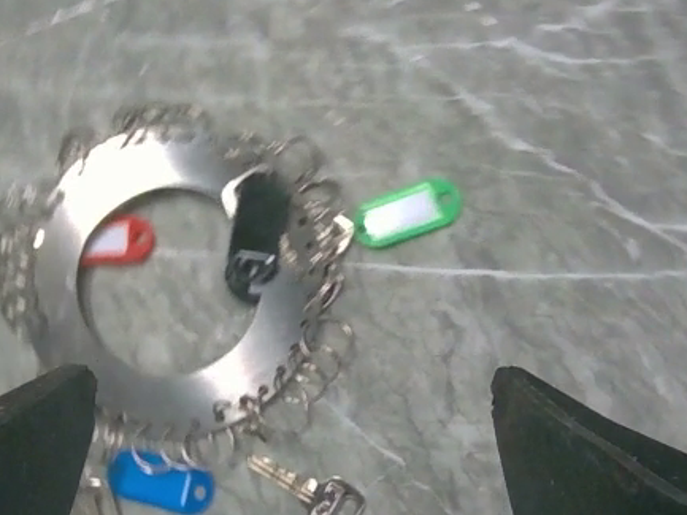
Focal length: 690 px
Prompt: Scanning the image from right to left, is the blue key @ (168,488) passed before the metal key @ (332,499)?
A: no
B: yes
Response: A

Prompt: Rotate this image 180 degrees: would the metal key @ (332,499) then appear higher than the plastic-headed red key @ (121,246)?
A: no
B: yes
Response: B

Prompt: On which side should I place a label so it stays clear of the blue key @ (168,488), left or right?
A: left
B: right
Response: B

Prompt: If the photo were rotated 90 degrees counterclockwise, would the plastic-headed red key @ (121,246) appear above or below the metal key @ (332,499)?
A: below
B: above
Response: A

